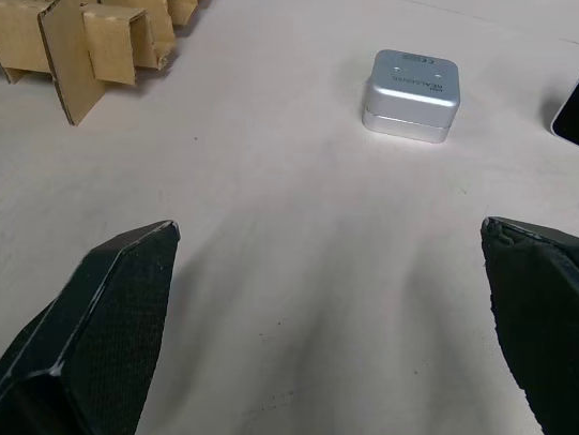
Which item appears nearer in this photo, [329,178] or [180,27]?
[329,178]

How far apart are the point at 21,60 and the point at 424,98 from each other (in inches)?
7.40

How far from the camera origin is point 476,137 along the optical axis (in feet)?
0.686

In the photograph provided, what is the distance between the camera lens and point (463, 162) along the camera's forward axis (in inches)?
7.72

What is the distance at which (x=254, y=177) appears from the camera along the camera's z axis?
0.178 m

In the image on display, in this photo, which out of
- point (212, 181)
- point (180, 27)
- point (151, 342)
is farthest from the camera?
point (180, 27)

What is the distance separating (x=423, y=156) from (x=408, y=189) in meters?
0.025

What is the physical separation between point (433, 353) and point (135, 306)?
0.096 m

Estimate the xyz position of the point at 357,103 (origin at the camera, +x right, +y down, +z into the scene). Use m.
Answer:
(0.036, -0.060, 0.221)

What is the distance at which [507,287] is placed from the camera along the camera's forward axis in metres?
0.088

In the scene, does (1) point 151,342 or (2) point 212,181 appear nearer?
(1) point 151,342

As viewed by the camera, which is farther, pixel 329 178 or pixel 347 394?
pixel 329 178

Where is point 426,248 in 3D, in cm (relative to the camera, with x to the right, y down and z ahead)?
(5.2, 1.1, 16.1)

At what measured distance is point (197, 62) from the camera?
0.233 m

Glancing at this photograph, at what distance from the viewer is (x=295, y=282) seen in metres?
0.147

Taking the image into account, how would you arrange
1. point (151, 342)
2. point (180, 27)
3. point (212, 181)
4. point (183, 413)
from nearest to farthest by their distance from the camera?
point (151, 342), point (183, 413), point (212, 181), point (180, 27)

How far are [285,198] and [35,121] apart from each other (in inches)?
4.75

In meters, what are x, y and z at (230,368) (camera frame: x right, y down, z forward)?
(-0.017, 0.044, 0.126)

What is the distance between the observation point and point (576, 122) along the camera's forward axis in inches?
8.04

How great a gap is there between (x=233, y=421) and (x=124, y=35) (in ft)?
0.524

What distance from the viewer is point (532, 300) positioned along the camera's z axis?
78 mm

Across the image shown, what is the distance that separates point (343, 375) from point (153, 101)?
0.154 metres

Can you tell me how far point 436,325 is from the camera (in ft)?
0.457
